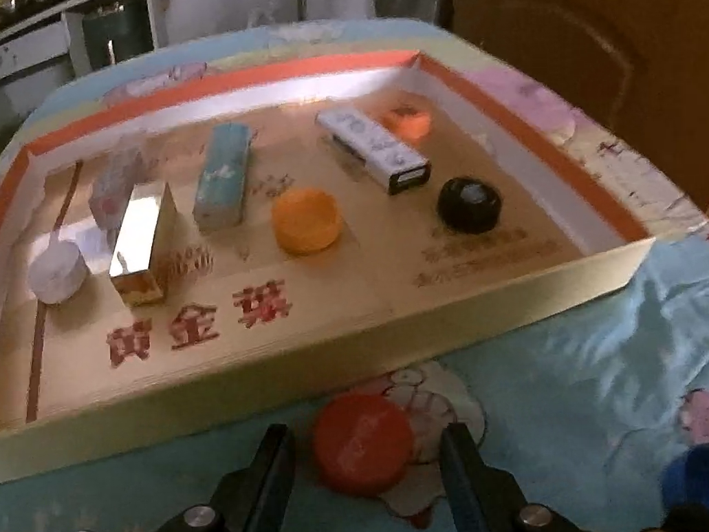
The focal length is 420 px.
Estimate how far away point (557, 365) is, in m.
0.146
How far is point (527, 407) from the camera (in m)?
0.135
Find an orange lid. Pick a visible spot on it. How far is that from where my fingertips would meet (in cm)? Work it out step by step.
Where the fingertips would meet: at (369, 435), depth: about 13.1 cm
Orange lid: at (362, 435), depth: about 11.7 cm
Forward = object depth - fingertip depth = 11.7 - 13.1 = -1.4 cm
Right of the fingertips: about -0.2 cm
Down from the fingertips: about -0.4 cm
Straight-line distance = sqrt(forward^2 + right^2 + down^2) = sqrt((-1.4)^2 + (-0.2)^2 + (-0.4)^2) = 1.5 cm
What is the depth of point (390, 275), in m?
0.168
